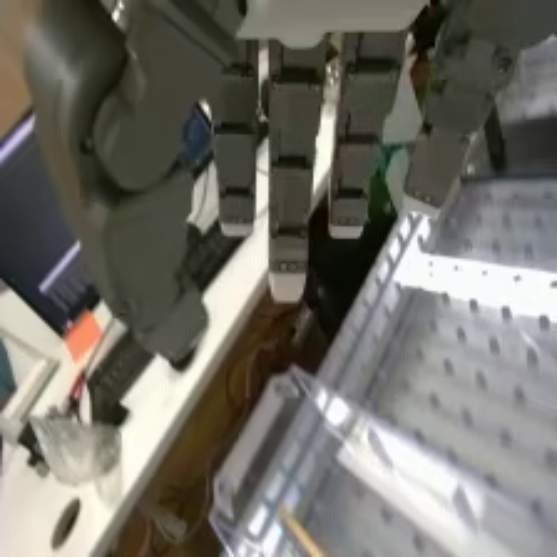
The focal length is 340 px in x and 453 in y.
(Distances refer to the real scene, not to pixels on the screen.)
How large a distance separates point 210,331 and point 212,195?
48.5 cm

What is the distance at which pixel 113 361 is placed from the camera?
766 millimetres

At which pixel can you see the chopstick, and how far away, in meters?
(297, 533), 0.270 meters

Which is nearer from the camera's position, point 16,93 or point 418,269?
point 418,269

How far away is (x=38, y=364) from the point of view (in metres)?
1.023

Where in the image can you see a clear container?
(254, 466)

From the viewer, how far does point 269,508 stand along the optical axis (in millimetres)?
289

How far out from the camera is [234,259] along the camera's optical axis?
0.726m

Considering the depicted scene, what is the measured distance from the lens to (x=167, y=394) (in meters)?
0.599

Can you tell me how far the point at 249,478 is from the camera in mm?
289

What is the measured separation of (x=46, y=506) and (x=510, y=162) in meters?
0.839

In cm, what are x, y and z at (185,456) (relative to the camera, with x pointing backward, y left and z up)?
(-163.9, 46.8, -65.3)

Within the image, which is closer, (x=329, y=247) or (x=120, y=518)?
(x=120, y=518)

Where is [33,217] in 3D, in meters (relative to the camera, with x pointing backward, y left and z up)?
(-0.760, 0.560, 0.101)

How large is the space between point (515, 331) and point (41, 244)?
895 millimetres

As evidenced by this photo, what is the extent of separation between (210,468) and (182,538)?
22.3 cm

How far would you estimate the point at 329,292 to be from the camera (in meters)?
1.069

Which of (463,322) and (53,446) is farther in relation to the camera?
(53,446)

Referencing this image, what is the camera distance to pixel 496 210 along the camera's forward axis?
32.4 cm
